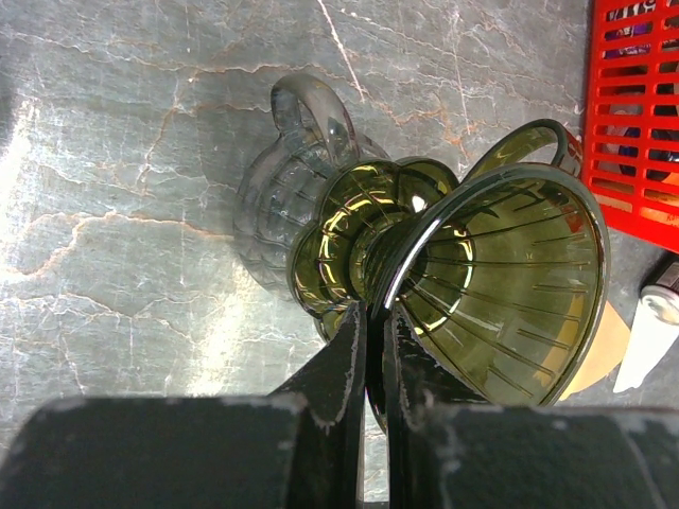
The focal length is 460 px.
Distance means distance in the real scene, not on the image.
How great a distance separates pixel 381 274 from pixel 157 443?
0.101 metres

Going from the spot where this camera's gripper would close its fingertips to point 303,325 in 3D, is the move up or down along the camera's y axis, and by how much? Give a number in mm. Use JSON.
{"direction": "down", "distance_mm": 29}

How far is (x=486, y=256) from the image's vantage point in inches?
7.67

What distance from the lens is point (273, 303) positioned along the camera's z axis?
0.301 m

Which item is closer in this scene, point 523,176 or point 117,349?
point 523,176

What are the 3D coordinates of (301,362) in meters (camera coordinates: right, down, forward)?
(-0.025, 0.074, 0.320)

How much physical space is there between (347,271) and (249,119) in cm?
13.1

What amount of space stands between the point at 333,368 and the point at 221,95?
0.686 ft

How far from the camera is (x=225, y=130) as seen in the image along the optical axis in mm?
263

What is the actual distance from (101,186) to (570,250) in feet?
0.742

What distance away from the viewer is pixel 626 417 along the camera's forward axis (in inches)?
1.21

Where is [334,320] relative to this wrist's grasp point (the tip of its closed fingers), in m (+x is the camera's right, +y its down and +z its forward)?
(-0.014, 0.007, 0.031)

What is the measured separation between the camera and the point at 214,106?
258 millimetres

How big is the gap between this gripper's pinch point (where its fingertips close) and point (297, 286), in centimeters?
4.7

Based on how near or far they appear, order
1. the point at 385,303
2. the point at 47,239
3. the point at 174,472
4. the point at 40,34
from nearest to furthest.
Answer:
the point at 174,472 → the point at 385,303 → the point at 40,34 → the point at 47,239

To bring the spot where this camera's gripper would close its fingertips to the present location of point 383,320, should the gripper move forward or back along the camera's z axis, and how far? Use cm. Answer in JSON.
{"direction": "back", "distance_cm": 2.4}

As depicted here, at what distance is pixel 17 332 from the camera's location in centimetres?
24.7

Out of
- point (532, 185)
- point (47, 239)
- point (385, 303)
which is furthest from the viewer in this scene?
point (47, 239)

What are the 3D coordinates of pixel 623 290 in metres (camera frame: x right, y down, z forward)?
(0.303, 0.038, 0.461)

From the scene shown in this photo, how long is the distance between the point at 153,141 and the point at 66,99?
0.041 m

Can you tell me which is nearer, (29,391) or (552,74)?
(29,391)

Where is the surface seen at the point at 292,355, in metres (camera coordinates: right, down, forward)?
(-0.031, 0.069, 0.316)

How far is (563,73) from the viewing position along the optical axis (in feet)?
1.159

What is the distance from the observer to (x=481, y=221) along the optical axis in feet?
0.619

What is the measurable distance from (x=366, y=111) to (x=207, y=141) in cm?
10.0

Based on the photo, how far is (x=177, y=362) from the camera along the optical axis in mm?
285
